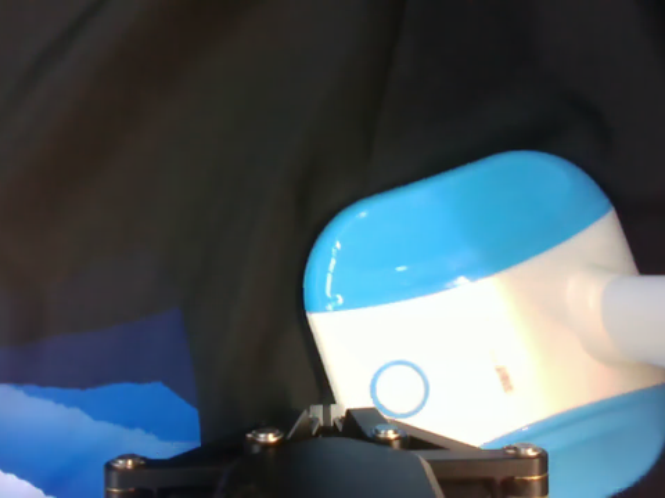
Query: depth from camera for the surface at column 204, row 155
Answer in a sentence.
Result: That's 29.5 cm.
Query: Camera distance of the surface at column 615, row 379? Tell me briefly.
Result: Depth: 28.0 cm.
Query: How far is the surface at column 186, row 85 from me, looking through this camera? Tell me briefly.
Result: 29.6 cm or so.
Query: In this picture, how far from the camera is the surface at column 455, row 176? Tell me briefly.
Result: Around 29.3 cm.
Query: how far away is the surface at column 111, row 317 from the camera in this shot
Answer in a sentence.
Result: I'd say 29.1 cm.
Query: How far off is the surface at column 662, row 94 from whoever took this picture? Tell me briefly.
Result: About 30.9 cm.
